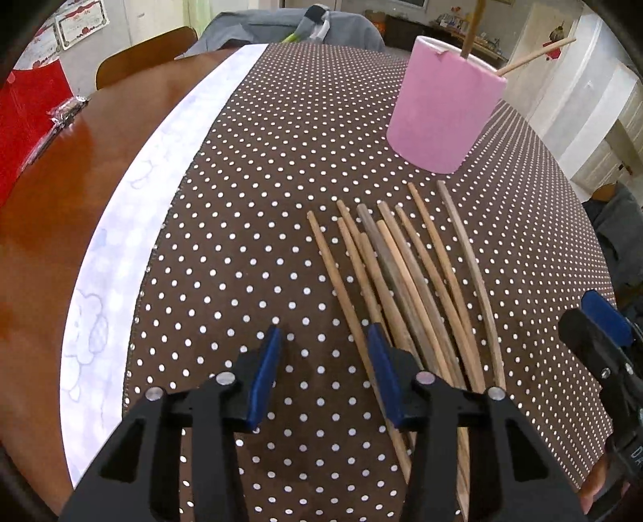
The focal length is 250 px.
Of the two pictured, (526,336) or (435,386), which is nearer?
(435,386)

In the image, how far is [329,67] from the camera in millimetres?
306

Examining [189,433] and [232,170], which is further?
[232,170]

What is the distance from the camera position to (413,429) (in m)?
0.065

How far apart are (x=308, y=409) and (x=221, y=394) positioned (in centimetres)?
6.4

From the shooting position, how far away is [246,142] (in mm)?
200

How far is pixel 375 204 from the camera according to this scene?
0.181 meters

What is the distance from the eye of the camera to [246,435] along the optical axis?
4.23 inches

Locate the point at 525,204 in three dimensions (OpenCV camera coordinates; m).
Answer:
(0.239, -0.076, 0.213)

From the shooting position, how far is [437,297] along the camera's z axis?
0.153m

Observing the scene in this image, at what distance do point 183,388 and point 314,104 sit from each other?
0.294m

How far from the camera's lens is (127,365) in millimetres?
112

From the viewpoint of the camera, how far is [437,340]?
0.135m

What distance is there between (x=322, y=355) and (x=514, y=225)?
0.223 m

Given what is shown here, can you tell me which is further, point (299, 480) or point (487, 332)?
point (487, 332)

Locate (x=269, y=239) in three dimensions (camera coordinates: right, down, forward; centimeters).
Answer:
(-3.6, -1.9, 15.9)

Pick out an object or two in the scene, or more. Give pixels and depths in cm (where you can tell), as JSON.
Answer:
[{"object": "white strip", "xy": [133, 192], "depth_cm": 16.7}, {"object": "grey garment", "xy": [281, 28]}, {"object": "pink cup", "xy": [442, 105], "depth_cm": 14.8}]

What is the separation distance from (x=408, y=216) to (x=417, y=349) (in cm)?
10.0
